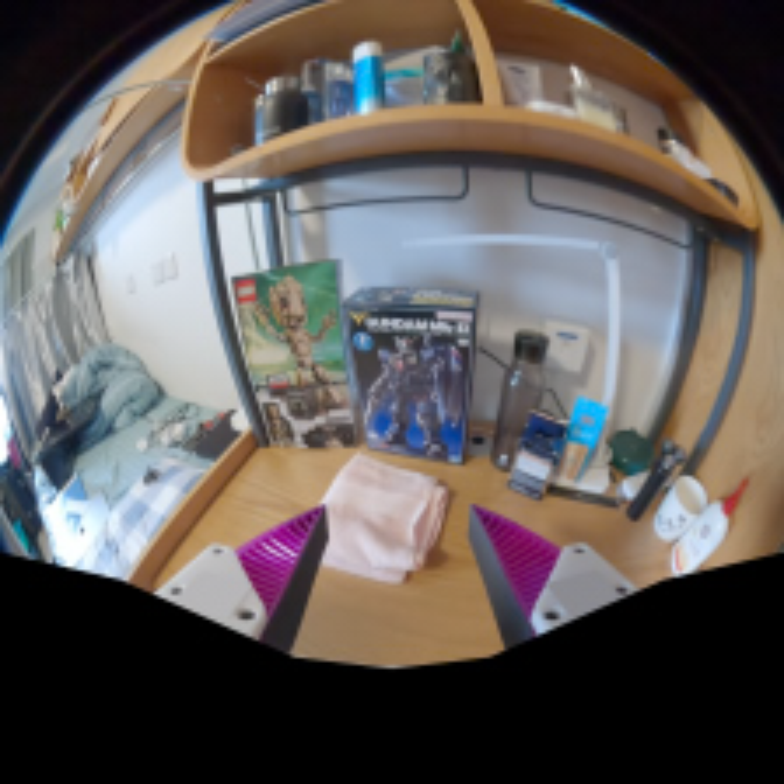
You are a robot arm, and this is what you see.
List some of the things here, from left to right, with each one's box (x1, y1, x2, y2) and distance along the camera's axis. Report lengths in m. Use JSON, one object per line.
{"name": "Gundam model kit box", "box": [231, 262, 357, 448], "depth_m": 0.493}
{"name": "pink folded cloth", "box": [322, 455, 448, 584], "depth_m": 0.428}
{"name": "Gundam model kit box", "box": [343, 287, 480, 462], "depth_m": 0.445}
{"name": "white desk lamp", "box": [402, 234, 620, 494], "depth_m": 0.454}
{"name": "dark transparent water bottle", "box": [490, 329, 550, 472], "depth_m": 0.444}

